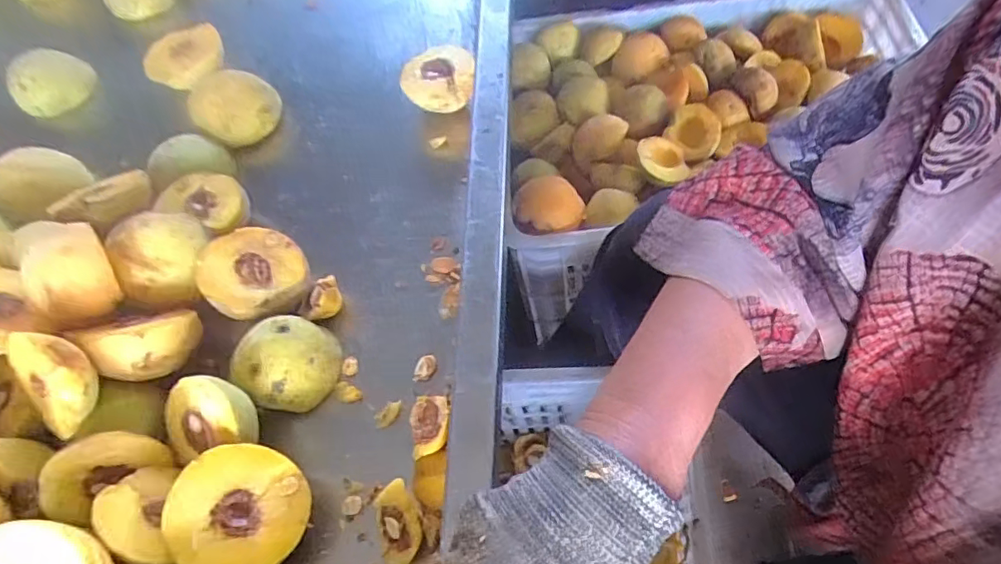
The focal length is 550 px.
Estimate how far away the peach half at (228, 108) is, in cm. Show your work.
Opposite edges: (186, 108), (283, 108)
True size ~ 8.4 cm
Apparent size = 283 - 186 = 97 px
Depth = focal length * true size / apparent size = 550 * 8.4 / 97 = 47.6 cm
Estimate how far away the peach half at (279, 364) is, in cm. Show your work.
Opposite edges: (229, 362), (343, 362)
True size ~ 7.7 cm
Apparent size = 343 - 229 = 114 px
Depth = focal length * true size / apparent size = 550 * 7.7 / 114 = 37.1 cm
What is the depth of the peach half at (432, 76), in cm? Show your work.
Opposite edges: (399, 80), (474, 80)
True size ~ 6.3 cm
Apparent size = 474 - 399 = 75 px
Depth = focal length * true size / apparent size = 550 * 6.3 / 75 = 46.2 cm
